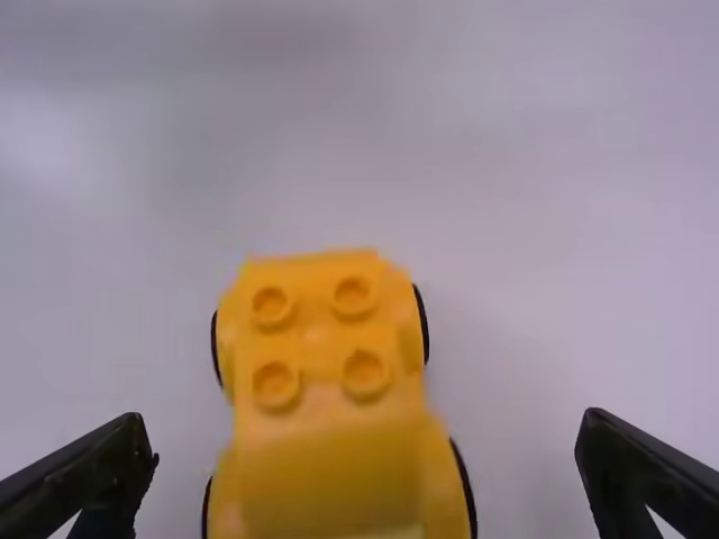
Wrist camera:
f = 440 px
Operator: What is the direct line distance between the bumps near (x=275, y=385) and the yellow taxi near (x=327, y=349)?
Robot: 1.2 cm
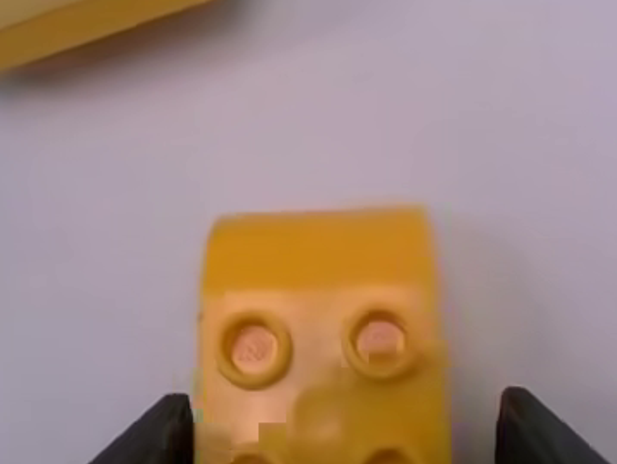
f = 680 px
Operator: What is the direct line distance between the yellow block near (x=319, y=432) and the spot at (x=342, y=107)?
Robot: 6.0 cm
